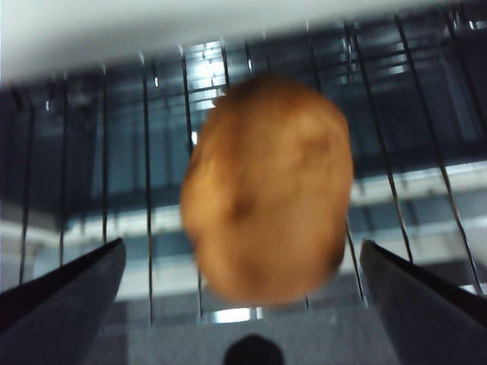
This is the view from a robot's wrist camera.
How far should you strafe to line up with the orange-brown potato? [centimetres] My estimate is 0.6cm to the right.
